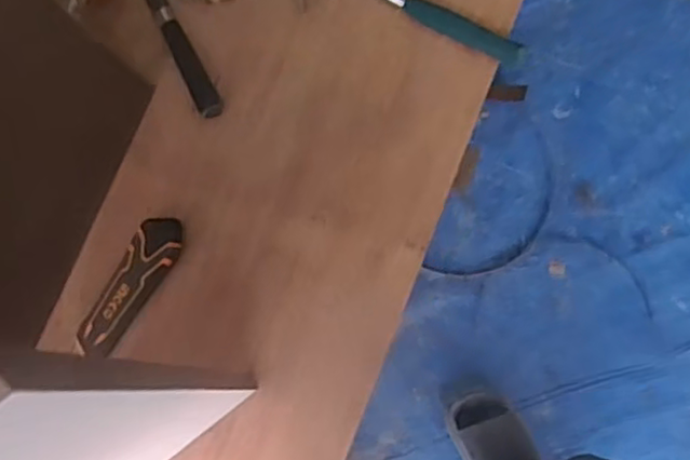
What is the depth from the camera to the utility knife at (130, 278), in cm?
71.1
